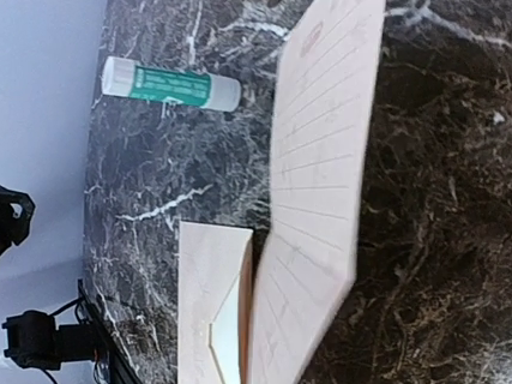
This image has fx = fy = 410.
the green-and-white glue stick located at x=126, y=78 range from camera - 22.1 cm
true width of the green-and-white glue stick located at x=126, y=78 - 1.9 cm
